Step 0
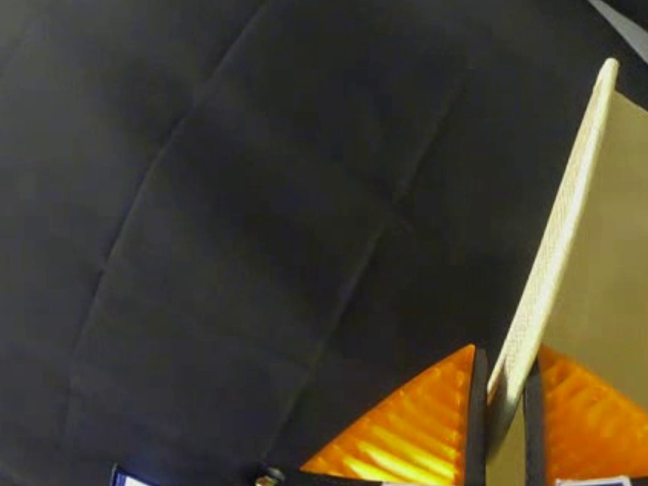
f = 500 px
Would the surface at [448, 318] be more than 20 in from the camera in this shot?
yes
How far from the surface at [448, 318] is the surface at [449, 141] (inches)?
12.3 in
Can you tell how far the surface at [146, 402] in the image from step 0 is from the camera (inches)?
29.3 in
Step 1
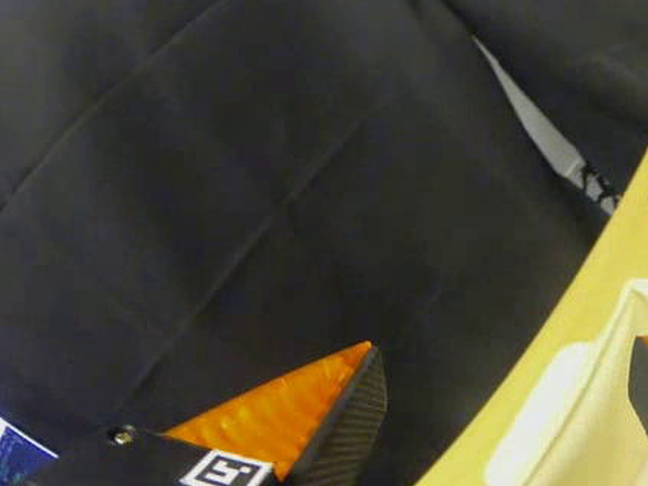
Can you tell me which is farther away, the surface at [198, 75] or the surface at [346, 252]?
the surface at [346, 252]
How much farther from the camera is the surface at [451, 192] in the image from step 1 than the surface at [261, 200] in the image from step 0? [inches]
8.6 in
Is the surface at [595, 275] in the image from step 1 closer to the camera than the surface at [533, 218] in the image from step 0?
yes
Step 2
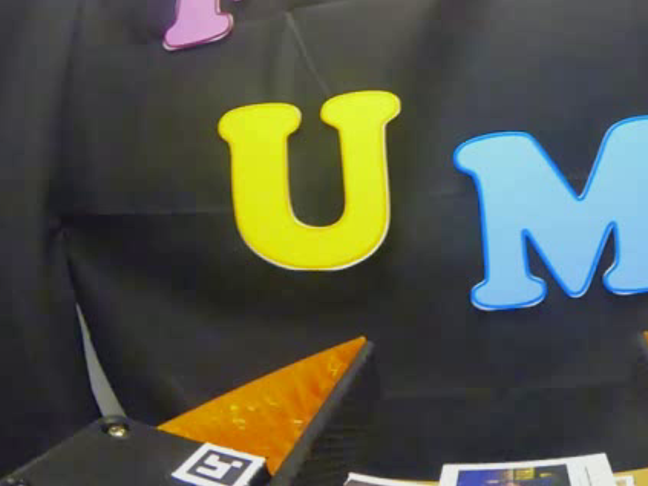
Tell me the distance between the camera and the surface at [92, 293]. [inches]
43.5 in
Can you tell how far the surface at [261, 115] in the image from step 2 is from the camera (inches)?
35.2 in
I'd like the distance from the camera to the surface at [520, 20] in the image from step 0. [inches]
27.5 in
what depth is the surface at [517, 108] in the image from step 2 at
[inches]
27.5 in
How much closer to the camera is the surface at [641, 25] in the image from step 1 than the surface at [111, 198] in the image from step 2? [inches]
18.2 in
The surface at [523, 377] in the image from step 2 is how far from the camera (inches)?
30.2 in
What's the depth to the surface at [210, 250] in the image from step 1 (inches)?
32.5 in
